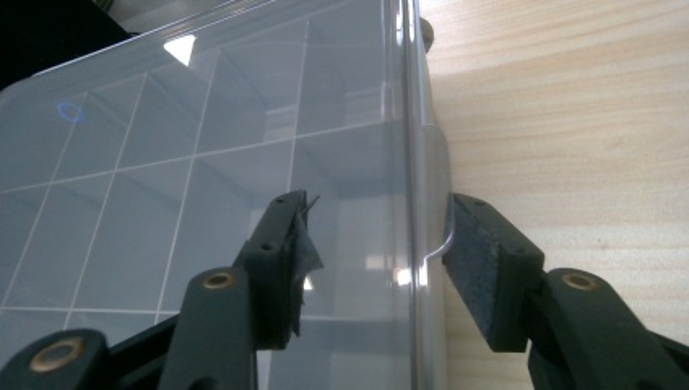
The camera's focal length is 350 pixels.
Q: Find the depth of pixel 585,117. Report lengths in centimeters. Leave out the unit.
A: 17.1
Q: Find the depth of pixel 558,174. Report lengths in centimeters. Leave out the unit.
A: 16.8
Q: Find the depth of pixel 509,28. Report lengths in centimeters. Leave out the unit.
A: 20.2
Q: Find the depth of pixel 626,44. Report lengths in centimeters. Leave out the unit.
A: 17.5
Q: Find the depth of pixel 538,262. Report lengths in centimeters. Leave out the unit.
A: 7.0
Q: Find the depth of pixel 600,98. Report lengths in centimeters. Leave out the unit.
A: 17.1
